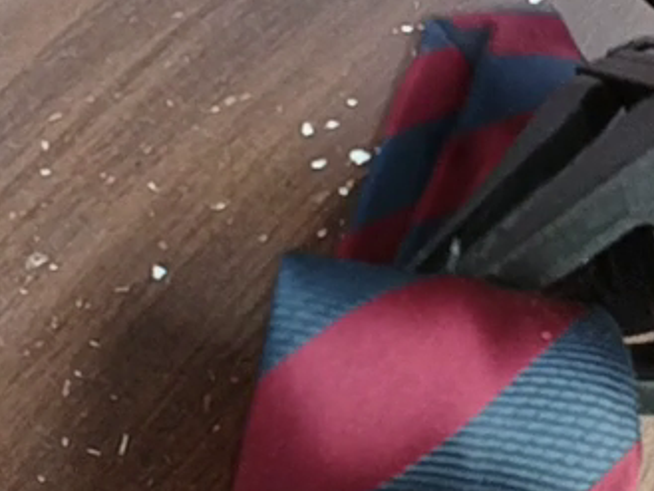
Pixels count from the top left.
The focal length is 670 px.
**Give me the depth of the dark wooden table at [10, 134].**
Depth: 14.6 centimeters.

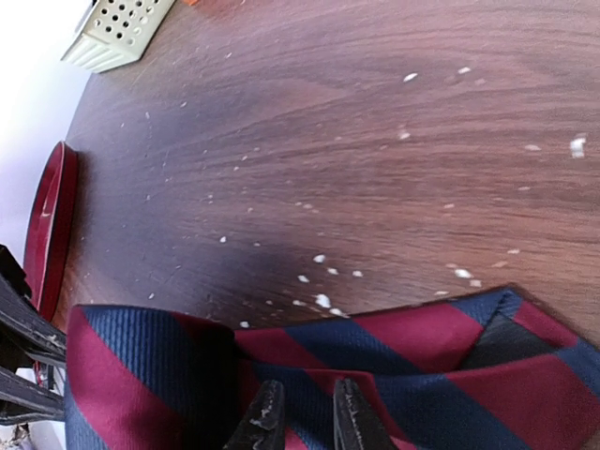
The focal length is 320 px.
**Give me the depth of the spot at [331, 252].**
Depth: 11.4 centimeters.

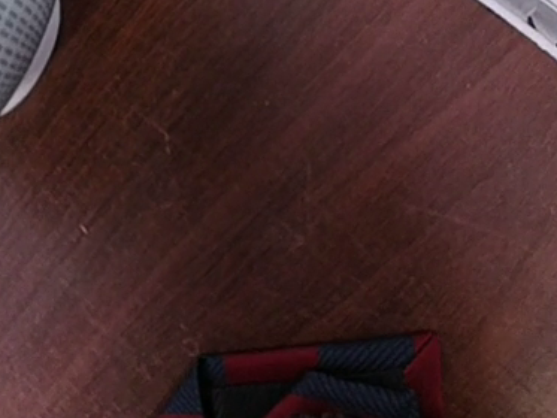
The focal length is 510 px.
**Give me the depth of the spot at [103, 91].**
Depth: 12.0 centimeters.

